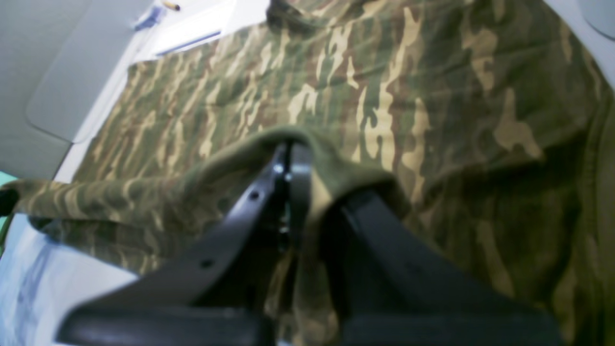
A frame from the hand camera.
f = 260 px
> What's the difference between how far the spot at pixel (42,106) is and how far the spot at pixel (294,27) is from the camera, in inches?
7.0 inches
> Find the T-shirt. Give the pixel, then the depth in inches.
(384,86), 10.1 inches
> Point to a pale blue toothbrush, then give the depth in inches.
not in this picture
